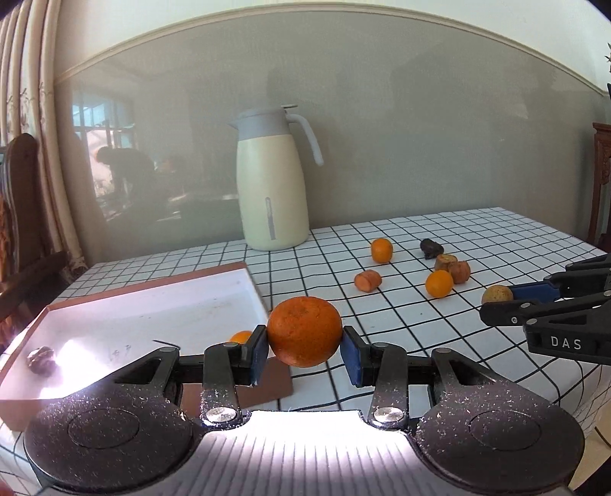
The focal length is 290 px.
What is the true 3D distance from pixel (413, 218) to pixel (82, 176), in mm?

About 862 millimetres

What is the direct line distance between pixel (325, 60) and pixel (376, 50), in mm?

About 135 millimetres

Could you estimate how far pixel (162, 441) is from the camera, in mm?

About 47 millimetres

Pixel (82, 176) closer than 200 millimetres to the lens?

No

